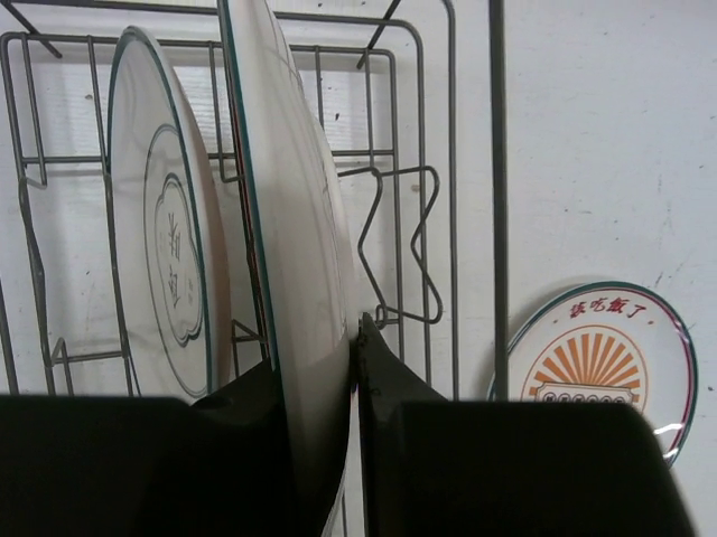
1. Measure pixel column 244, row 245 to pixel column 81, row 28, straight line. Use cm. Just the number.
15.1
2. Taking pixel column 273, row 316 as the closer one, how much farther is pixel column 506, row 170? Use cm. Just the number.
24.3
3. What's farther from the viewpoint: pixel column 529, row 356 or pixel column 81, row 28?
pixel column 529, row 356
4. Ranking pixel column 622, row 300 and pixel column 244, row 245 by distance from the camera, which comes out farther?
pixel column 622, row 300
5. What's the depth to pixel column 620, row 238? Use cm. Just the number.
35.6
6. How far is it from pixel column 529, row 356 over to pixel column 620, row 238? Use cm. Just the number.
12.3
